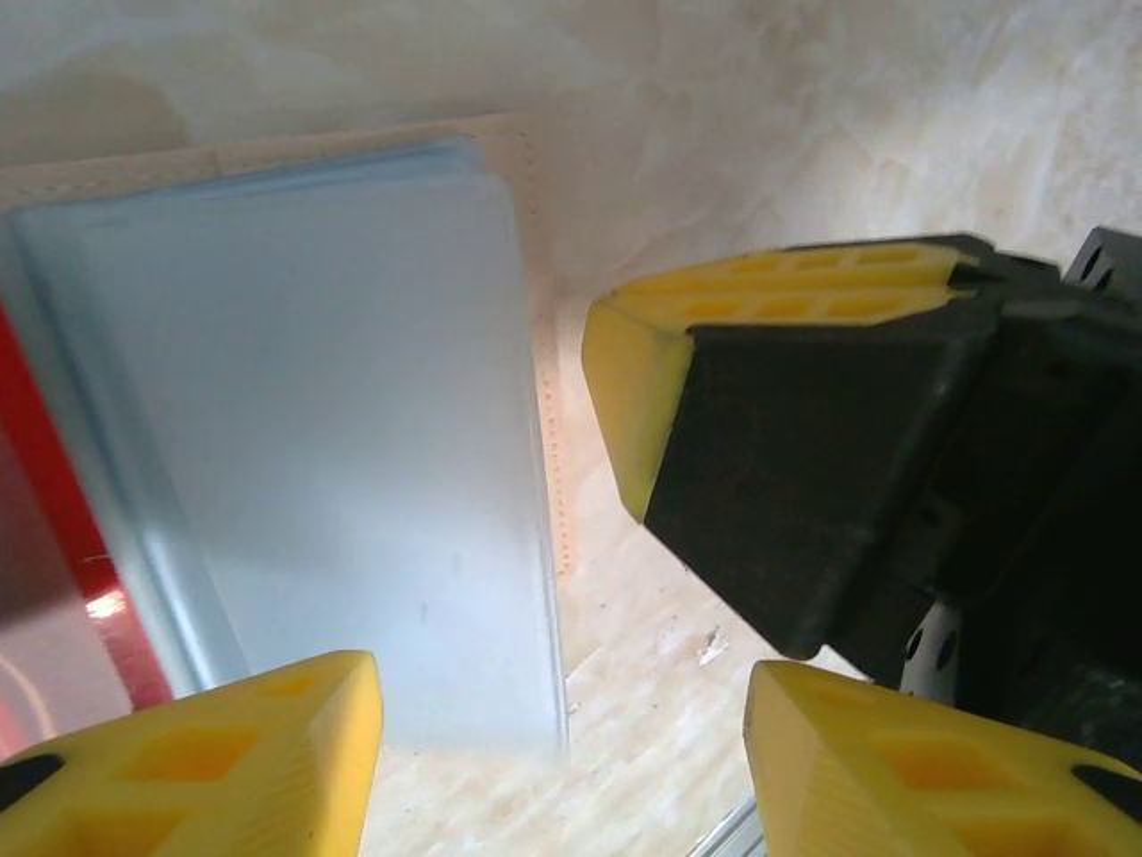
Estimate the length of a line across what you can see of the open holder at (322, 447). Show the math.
Actual size ≈ 8.1 cm
Opposite edges: (87, 492), (540, 438)
Size in pixels = √((540 - 87)² + (492 - 438)²) = 456 px
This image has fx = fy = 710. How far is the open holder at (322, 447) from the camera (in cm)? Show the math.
Depth = focal length · actual size / size in pixels = 710 · 8.1 / 456 = 12.6 cm
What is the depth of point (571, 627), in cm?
18.8
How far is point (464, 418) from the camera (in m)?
0.135
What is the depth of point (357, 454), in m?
0.123
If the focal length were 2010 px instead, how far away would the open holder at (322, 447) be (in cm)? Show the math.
Depth = focal length · actual size / size in pixels = 2010 · 8.1 / 456 = 35.7 cm
